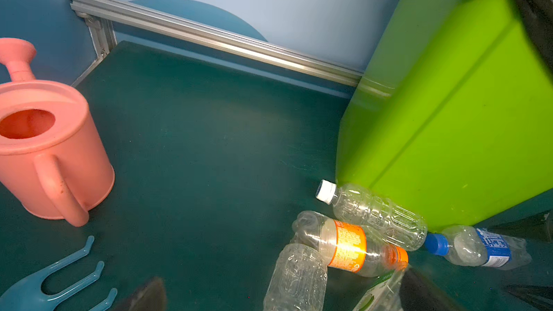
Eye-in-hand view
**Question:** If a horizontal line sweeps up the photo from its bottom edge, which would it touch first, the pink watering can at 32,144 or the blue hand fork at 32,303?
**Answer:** the blue hand fork

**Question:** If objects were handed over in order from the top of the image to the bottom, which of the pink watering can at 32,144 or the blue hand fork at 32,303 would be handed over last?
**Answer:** the blue hand fork

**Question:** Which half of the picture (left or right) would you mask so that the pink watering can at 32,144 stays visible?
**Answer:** right

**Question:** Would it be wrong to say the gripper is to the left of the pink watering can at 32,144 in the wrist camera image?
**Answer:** yes

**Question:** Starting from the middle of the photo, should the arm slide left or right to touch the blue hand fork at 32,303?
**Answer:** left

